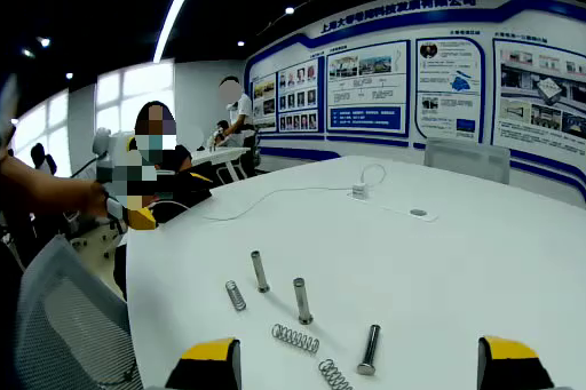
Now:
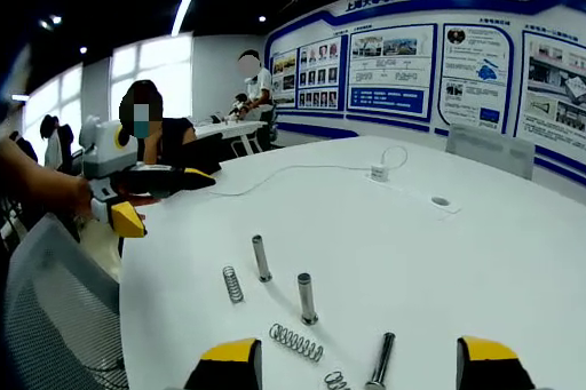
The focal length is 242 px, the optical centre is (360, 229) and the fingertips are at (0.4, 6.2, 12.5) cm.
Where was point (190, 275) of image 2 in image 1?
[195, 291]
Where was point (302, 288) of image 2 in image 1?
[298, 291]
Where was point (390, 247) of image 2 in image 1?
[374, 256]
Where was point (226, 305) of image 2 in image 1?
[231, 314]
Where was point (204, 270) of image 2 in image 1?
[208, 286]
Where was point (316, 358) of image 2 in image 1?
[314, 350]
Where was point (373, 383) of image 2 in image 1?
[364, 365]
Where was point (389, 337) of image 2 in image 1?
[375, 328]
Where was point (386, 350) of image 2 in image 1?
[373, 339]
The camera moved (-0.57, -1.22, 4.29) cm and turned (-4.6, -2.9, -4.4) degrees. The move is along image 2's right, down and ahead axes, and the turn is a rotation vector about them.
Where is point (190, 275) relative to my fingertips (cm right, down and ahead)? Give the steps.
Same point in image 1: (195, 291)
Lens distortion: too large to triangulate
Depth ≈ 26.1 cm
Right of the camera ≈ -22.6 cm
Down from the camera ≈ 6.1 cm
From the fingertips = (right, down, depth) - fingertips = (-22.6, 6.1, 26.1) - (0.4, 6.2, 12.5) = (-23.0, -0.1, 13.6) cm
Is that point where the fingertips would close? no
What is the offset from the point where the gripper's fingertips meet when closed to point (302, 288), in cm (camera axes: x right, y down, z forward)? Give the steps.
Same point in image 1: (298, 291)
Lens distortion: small
Without the rotation = (298, 291) rotated by (4.6, 2.9, 4.4) degrees = (308, 266)
Disparity in y = 266 - 288 = -22 px
Pixels from centre = 266 - 229 = 37 px
Depth = (focal length × move down - pixels from centre × move ahead) / disparity = (242 × (-1.22) - 37 × 4.29) / (-22) = (-295.24 - 158.73) / (-22) = -453.97 / (-22) = 20.6 cm
Right of the camera ≈ -5.1 cm
Down from the camera ≈ 5.3 cm
From the fingertips = (right, down, depth) - fingertips = (-5.1, 5.3, 20.6) - (0.4, 6.2, 12.5) = (-5.5, -0.9, 8.1) cm
Is that point where the fingertips would close? no
